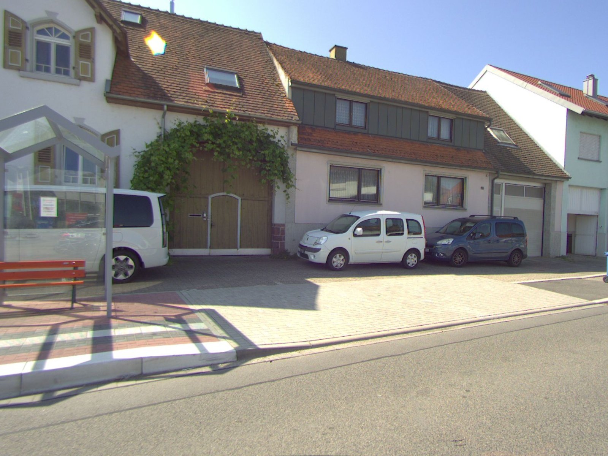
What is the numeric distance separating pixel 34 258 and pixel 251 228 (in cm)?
648

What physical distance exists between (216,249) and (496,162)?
12.7 m

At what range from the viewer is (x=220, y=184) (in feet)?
41.1

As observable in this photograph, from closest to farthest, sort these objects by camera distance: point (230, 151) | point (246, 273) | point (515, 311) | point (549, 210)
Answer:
point (515, 311) → point (246, 273) → point (230, 151) → point (549, 210)

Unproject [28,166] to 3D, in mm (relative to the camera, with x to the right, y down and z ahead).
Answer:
(-7439, -1594, 10429)

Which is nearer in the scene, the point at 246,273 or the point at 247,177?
the point at 246,273

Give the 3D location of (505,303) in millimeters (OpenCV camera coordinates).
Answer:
(4163, 1490, 7557)

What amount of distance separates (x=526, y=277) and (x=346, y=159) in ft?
23.0

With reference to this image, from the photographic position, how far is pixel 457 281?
384 inches

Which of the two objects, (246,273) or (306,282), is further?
(246,273)

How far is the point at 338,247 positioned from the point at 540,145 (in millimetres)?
14553

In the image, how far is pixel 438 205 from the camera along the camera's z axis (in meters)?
15.5

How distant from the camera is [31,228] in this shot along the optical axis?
7458 millimetres

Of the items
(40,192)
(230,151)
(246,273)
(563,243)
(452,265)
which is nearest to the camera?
(40,192)

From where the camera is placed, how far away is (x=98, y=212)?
6740 millimetres

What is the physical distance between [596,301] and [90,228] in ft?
36.5

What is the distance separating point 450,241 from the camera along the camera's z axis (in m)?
13.0

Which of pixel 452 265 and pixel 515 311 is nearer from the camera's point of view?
pixel 515 311

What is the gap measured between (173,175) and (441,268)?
901 centimetres

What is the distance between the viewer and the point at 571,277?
37.3ft

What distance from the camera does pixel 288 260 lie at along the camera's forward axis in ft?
38.9

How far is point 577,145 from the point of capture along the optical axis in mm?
18833

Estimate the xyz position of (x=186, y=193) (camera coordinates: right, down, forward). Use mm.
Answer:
(-3739, -1061, 12055)
